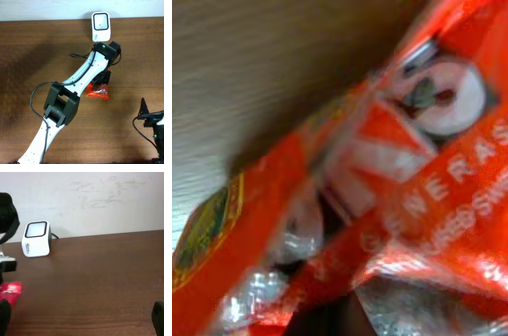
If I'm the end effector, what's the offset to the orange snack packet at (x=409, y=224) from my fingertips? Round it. Move the gripper 2 centimetres right, 3 centimetres up and 1 centimetre back.
